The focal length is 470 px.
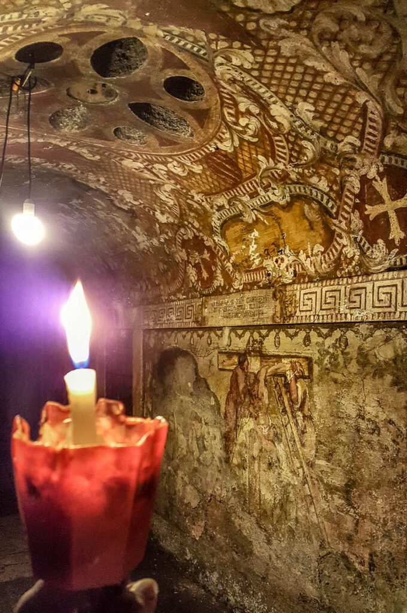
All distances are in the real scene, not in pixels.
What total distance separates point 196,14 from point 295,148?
1018 millimetres

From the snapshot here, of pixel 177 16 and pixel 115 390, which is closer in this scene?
pixel 177 16

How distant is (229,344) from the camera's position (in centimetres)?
448

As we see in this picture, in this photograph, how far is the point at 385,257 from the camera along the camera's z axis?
2.89 m

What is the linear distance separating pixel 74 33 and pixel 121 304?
176 inches

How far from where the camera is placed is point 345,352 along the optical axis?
3.25 meters

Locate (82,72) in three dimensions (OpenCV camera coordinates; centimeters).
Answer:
(-77, -149, 296)

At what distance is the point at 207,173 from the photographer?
3793 mm

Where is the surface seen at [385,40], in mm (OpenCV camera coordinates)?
(814, -1189, 2082)

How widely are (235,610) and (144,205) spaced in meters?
3.96

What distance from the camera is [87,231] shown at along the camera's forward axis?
6.24 meters

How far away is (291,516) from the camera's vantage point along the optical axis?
3736 mm

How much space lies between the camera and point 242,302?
4289 millimetres

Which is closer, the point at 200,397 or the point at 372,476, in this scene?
the point at 372,476

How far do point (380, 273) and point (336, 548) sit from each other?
1.97m

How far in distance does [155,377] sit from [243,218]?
2.64 meters

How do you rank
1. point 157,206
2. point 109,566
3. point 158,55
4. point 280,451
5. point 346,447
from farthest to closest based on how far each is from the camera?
point 157,206
point 280,451
point 346,447
point 158,55
point 109,566

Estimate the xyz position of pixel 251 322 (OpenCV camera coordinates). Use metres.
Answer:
(0.43, 0.14, 4.16)

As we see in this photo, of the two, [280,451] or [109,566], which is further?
[280,451]

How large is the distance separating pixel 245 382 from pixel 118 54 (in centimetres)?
278

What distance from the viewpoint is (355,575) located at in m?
3.14

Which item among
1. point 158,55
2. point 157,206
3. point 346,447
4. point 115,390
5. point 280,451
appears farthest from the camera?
point 115,390

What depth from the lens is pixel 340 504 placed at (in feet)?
10.7
